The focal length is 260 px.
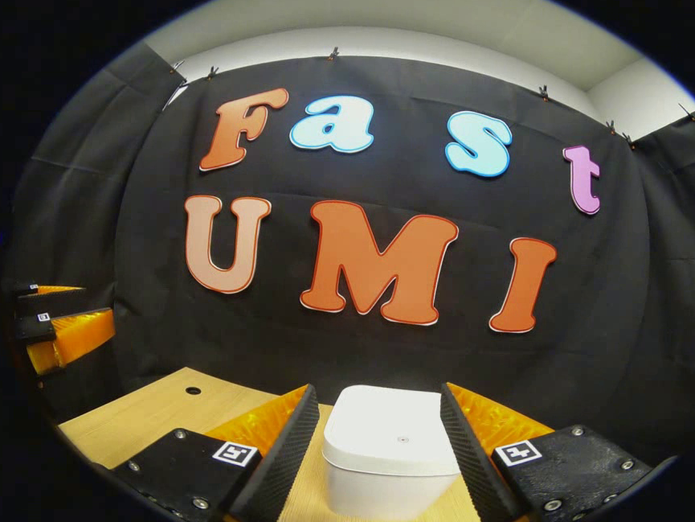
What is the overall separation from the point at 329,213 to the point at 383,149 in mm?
236

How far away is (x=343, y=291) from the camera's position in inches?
24.50

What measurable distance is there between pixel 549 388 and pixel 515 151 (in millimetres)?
850

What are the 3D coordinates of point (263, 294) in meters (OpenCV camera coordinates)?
(-0.228, 0.099, 0.657)

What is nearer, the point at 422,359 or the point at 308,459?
the point at 308,459

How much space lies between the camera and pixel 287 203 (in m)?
0.64

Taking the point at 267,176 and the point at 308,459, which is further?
the point at 267,176

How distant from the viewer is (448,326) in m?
0.59

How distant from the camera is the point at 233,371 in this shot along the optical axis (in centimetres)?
68.8

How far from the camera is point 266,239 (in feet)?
2.13

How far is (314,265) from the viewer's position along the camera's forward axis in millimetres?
633

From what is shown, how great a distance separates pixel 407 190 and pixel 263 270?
43.5cm

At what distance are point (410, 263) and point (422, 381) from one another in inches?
14.67

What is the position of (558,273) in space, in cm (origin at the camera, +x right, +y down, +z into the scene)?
(59.1, 3.0, 54.3)

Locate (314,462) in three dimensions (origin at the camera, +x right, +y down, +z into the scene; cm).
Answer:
(-9.5, 50.9, 40.4)

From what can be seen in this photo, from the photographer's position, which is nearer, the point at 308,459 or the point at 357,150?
the point at 308,459

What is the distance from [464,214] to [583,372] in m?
0.77

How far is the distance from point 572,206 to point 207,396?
1284 millimetres

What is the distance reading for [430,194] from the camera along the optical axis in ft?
1.94

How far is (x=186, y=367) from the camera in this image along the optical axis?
654mm

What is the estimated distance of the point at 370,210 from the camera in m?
0.61
